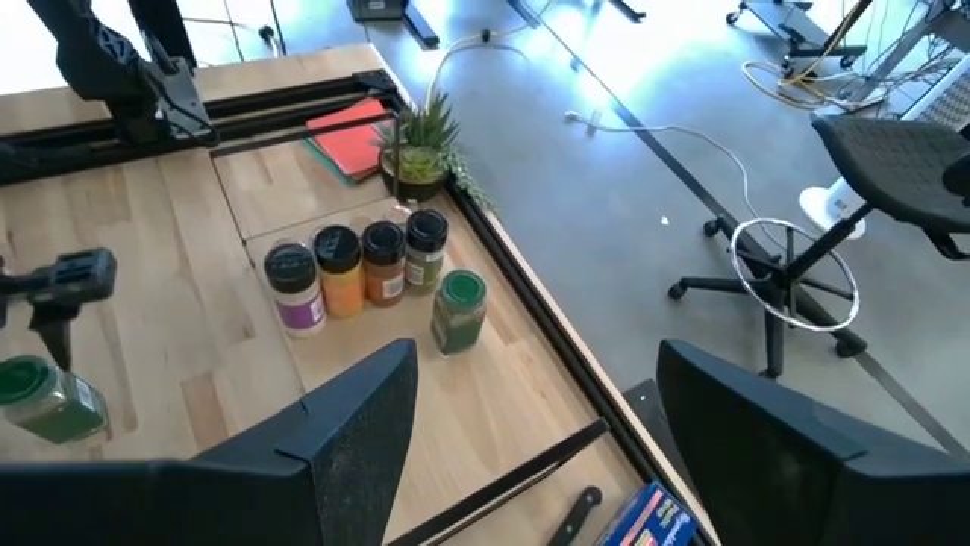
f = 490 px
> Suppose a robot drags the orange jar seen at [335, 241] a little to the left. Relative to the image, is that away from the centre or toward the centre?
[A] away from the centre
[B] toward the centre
[A] away from the centre
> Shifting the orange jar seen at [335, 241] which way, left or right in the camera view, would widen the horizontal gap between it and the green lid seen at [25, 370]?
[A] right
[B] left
[A] right
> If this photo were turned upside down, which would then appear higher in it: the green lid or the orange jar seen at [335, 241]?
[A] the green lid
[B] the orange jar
[A] the green lid
